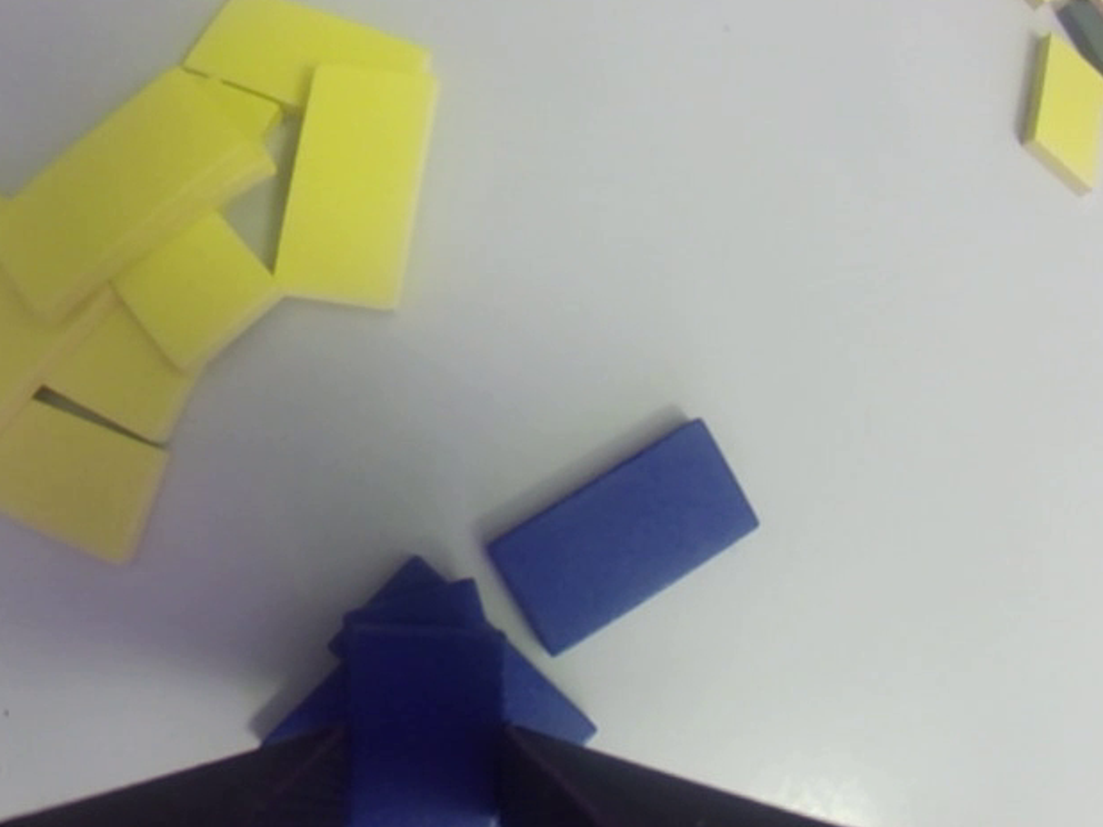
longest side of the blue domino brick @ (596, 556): 4.2 cm.
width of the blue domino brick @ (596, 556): 2.1 cm.
